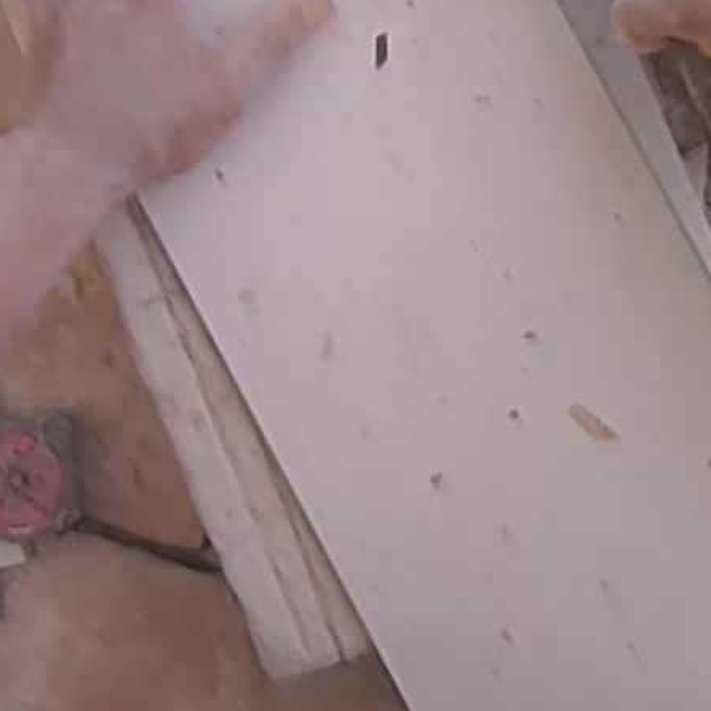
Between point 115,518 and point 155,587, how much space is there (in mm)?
43

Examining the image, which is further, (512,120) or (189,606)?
(189,606)

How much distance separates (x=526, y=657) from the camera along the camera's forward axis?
18.86 inches

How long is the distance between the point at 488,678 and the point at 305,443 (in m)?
0.13

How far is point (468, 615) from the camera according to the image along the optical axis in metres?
0.48

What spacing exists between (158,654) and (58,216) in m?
0.28

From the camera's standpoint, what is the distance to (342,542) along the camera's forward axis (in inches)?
19.20

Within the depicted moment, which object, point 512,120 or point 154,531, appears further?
point 154,531

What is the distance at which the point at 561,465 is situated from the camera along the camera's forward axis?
0.48 m

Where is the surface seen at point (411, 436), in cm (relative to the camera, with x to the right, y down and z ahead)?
(2.4, 3.6, 48.4)

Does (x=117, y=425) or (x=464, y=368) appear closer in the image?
(x=464, y=368)

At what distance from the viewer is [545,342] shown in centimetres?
47.5

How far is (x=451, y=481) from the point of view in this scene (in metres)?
0.48

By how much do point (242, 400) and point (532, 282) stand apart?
13.8cm

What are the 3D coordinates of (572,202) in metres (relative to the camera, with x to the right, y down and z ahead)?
(0.092, -0.065, 0.475)

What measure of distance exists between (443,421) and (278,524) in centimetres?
8.9

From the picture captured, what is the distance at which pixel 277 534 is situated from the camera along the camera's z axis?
498 millimetres

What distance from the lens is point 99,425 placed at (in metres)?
0.60

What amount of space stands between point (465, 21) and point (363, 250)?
107 millimetres

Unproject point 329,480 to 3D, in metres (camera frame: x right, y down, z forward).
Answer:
(-0.012, 0.055, 0.488)

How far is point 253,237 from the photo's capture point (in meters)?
0.49
